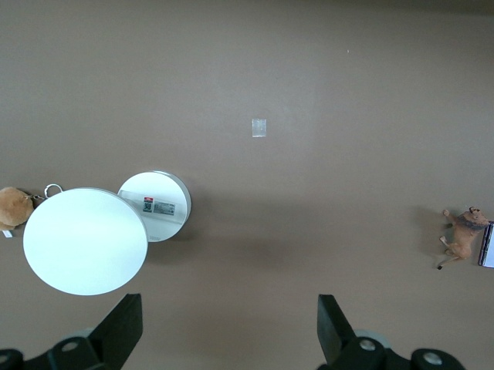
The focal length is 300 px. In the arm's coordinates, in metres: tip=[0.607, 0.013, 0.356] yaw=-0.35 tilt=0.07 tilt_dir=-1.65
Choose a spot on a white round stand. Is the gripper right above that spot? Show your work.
White round stand: pixel (86, 238)
Where the gripper would land: (239, 191)
Gap right in the image ~ -0.153 m
Gap up in the image ~ -0.009 m
Image right, in the arm's axes = (cos(yaw), sin(yaw)) = (cos(-0.35), sin(-0.35)) = (0.939, -0.343)
Image up, in the arm's axes = (-sin(yaw), cos(yaw)) = (0.343, 0.939)
Move = gap right * image right + gap up * image up = -0.153 * (0.939, -0.343) + (-0.009) * (0.343, 0.939) = (-0.147, 0.044) m
Goal = tip + move = (0.607, 0.013) + (-0.147, 0.044) = (0.460, 0.057) m
Distance to move = sqrt((-0.147)**2 + 0.044**2) = 0.153 m
Lined up (within 0.02 m)? 0.153 >= 0.02, so no
